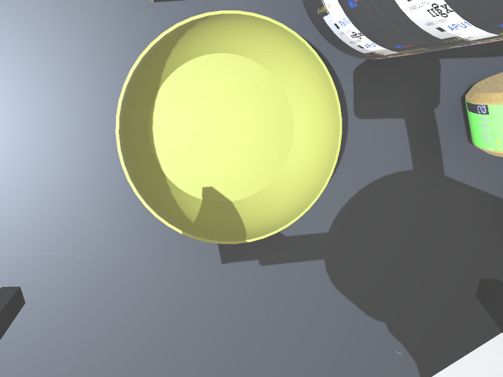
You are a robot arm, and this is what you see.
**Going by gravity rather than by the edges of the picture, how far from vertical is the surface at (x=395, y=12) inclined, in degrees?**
1

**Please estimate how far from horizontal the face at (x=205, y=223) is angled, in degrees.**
64

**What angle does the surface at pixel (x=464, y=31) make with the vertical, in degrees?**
1

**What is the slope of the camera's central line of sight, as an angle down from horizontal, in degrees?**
71

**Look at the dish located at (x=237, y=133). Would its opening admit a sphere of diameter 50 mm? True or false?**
true

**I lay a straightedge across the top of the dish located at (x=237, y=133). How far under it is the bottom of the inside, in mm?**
27

